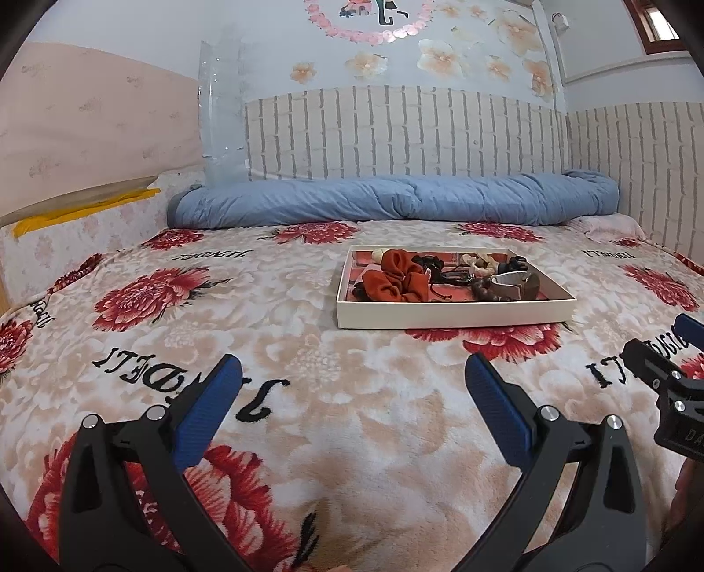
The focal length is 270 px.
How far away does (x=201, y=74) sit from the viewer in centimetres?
97.0

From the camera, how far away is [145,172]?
779mm

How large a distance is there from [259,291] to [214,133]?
1256 mm

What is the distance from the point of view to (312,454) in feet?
0.522

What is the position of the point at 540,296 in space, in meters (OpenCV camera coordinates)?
(0.301, 0.026, 0.358)

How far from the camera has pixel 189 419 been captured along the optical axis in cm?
6.4

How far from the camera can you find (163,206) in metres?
0.918

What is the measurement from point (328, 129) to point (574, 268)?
3.925ft

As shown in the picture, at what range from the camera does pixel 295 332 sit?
1.005 ft

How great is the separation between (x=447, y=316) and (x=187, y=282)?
45.4 cm

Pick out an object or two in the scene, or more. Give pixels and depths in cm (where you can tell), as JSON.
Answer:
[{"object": "headboard ledge", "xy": [78, 210]}, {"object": "rolled blue quilt", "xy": [396, 200], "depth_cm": 89.1}, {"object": "floral blanket", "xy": [308, 395], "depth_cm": 21.6}, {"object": "shallow white tray", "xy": [452, 315], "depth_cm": 29.5}, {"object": "rust-orange scrunchie", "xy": [401, 279], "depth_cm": 34.2}]

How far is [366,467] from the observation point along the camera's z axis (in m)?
0.149

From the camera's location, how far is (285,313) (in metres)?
0.347

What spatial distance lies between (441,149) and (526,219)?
0.586 metres

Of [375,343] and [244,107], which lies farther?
[244,107]

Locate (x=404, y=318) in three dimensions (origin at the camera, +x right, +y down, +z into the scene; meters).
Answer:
(0.059, 0.043, 0.301)

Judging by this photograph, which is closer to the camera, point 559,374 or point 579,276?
point 559,374

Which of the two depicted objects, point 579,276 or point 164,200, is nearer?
point 579,276
